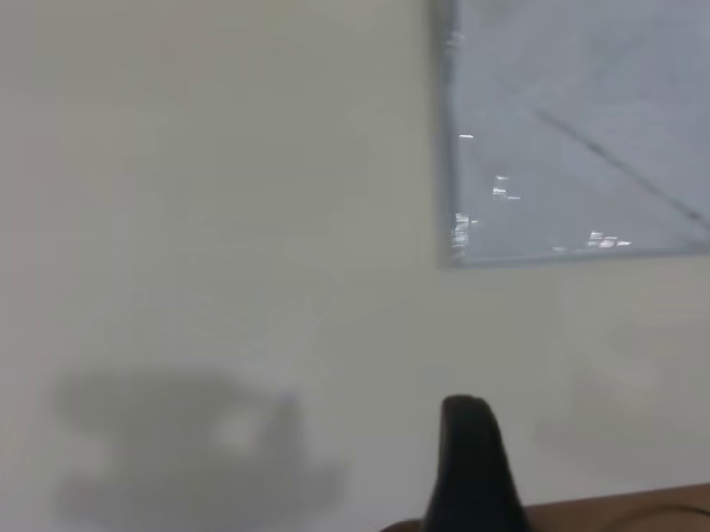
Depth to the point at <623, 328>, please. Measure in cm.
The depth is 51.1 centimeters.
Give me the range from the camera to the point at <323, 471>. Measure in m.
Estimated at 0.447 meters.
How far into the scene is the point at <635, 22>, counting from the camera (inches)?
21.6 inches, roughly.
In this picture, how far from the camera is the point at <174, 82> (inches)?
18.6 inches from the camera.
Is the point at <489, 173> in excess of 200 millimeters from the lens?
Yes
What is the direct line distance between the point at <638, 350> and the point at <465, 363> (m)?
Estimated: 0.126 meters.
